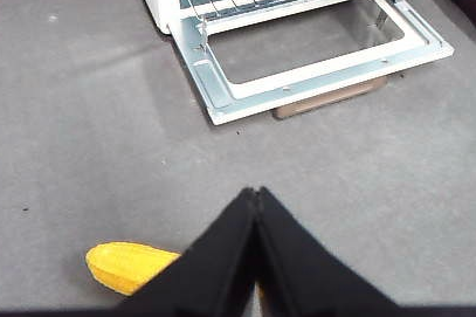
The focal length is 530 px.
Operator: State the lateral offset of the yellow corn cob near column 122, row 266 with respect to the gripper tips. Roughly is fine. Spell it out.
Robot: eleven centimetres left
Operator: How far forward along the gripper's pointing direction does the yellow corn cob near column 122, row 266 sit relative to the gripper's fingertips? Roughly is fine. Spell it out.
Robot: twenty-five centimetres
